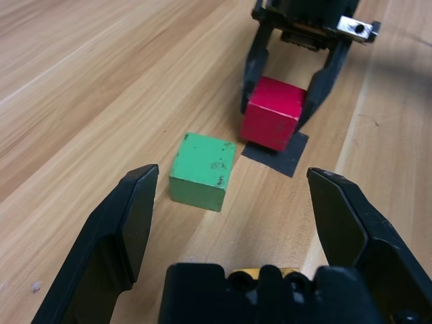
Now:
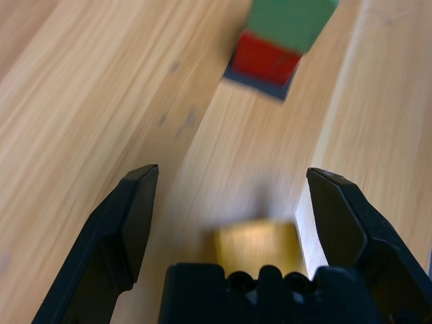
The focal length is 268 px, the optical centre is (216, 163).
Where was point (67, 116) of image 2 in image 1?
[116, 171]
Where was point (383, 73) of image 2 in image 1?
[375, 161]
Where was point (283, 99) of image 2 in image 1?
[291, 174]
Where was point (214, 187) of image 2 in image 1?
[229, 240]
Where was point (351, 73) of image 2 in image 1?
[348, 159]
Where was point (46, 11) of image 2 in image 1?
[115, 98]
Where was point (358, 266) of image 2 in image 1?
on the gripper
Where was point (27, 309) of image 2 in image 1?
out of view
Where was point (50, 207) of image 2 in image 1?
hidden
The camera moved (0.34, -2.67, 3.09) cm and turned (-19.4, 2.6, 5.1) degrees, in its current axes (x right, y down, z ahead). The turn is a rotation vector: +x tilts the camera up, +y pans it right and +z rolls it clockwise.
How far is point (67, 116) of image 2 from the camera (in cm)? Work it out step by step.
In image 1: (116, 171)
Lens distortion: small
Corrected for the turn = (116, 171) rotated by (19.4, -2.6, -5.1) degrees = (94, 87)
Parallax in y = 87 - 116 = -29 px
Pixels from centre = 87 - 163 = -76 px
Depth = (focal length × move down - pixels from centre × move ahead) / parallax = (268 × (-2.67) - (-76) × 3.09) / (-29) = (-715.56 - (-234.84)) / (-29) = -480.72 / (-29) = 16.6 cm
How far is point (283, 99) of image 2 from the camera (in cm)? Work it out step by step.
In image 1: (291, 174)
Lens distortion: small
Corrected for the turn = (291, 174) rotated by (19.4, -2.6, -5.1) degrees = (278, 75)
Parallax in y = 75 - 99 = -24 px
Pixels from centre = 75 - 163 = -88 px
Depth = (focal length × move down - pixels from centre × move ahead) / parallax = (268 × (-2.67) - (-88) × 3.09) / (-24) = (-715.56 - (-271.92)) / (-24) = -443.64 / (-24) = 18.5 cm
